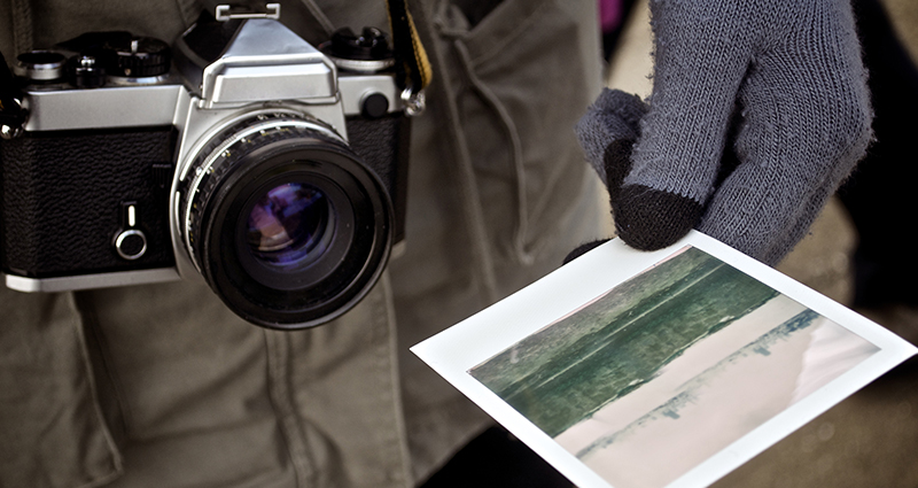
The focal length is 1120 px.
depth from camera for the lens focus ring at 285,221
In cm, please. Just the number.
35.7
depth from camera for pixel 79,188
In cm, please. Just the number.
34.7
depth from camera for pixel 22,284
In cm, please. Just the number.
34.2
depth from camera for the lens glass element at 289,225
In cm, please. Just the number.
35.9
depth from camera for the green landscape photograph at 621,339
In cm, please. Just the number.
30.7
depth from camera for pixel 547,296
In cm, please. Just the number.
31.6
